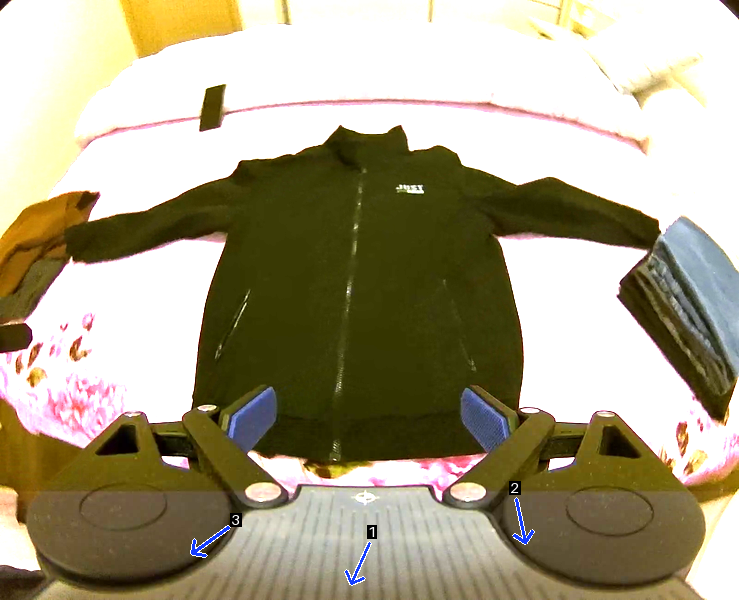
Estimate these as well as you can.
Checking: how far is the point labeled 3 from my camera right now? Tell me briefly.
4.2 cm.
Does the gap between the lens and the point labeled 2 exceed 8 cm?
No
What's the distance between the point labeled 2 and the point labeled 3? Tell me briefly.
Best guess: 5.5 cm.
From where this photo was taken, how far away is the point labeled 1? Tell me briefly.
Depth: 3.7 cm.
